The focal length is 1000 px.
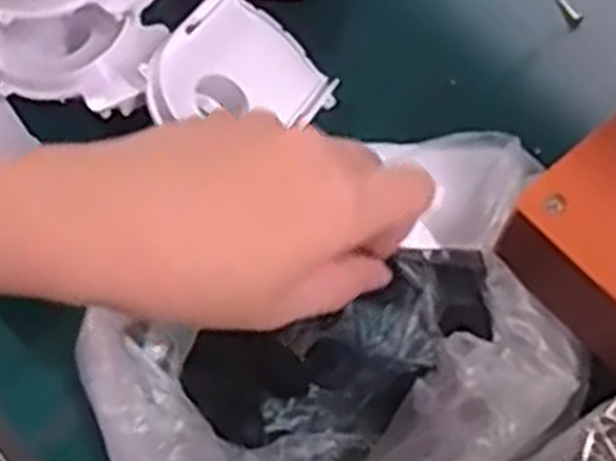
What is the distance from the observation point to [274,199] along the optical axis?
28.6 centimetres

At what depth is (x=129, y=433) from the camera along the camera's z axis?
0.35 meters

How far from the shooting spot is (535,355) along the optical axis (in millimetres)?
331

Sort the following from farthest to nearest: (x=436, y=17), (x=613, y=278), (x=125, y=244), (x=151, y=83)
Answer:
(x=436, y=17) > (x=151, y=83) > (x=613, y=278) > (x=125, y=244)

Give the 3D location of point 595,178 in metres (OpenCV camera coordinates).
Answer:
(0.095, -0.017, 0.339)

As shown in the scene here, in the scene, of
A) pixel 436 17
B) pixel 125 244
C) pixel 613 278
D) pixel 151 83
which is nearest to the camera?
pixel 125 244

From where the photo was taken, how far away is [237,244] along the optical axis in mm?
283

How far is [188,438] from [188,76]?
0.461ft

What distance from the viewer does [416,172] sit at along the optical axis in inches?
12.41

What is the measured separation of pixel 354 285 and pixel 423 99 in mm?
130

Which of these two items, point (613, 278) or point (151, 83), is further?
point (151, 83)

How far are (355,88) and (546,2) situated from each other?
3.78 inches

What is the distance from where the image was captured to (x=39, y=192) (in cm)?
27.5

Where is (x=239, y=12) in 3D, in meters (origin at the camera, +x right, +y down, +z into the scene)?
(-0.028, -0.091, 0.416)

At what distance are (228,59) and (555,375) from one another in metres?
0.18

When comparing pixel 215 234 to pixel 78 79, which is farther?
pixel 78 79

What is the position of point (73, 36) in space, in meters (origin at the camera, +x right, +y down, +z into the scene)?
(-0.098, -0.081, 0.414)

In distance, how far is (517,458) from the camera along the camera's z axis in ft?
0.99

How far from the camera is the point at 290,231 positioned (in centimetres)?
28.6

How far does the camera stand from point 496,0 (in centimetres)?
45.1

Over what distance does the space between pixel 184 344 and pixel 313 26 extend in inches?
5.91

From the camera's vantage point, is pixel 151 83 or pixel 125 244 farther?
pixel 151 83

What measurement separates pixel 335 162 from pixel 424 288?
11.2 centimetres
